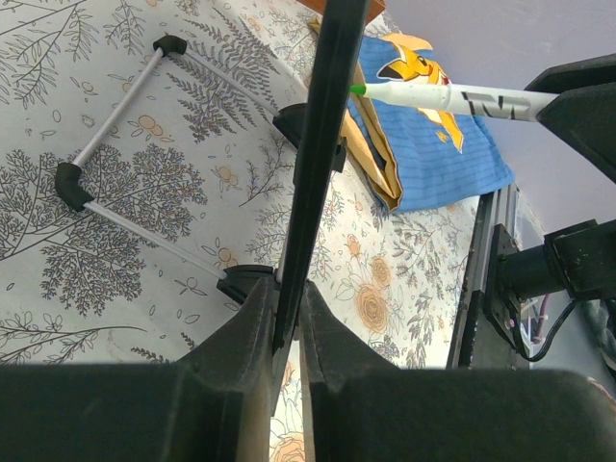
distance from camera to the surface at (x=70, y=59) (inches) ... 9.2
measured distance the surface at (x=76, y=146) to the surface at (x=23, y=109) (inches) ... 1.2
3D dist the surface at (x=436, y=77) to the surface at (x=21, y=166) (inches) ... 23.2
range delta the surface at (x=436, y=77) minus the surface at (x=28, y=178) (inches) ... 17.4
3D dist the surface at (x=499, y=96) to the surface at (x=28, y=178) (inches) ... 8.2
